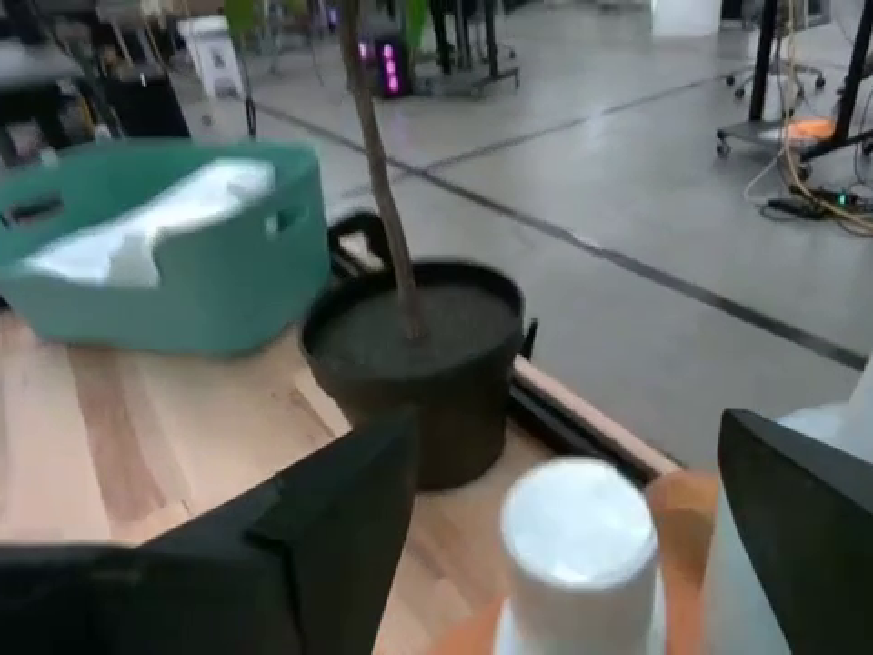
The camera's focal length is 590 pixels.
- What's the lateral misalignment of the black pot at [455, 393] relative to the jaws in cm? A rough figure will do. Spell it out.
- Left four centimetres.
